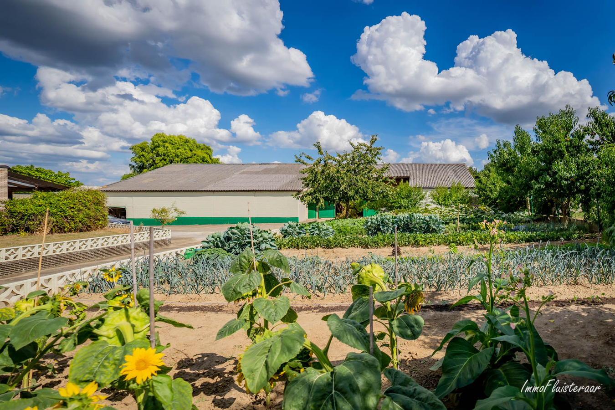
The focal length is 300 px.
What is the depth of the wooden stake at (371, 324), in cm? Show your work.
Endpoints: (370, 285), (371, 355)
Actual size ≈ 31.9 cm
Size in the image = √((371 − 370)² + (355 − 285)²) = 70 px
Distance from the camera = focal length × actual size / size in the image = 300 × 31.9 / 70 = 136.7 cm
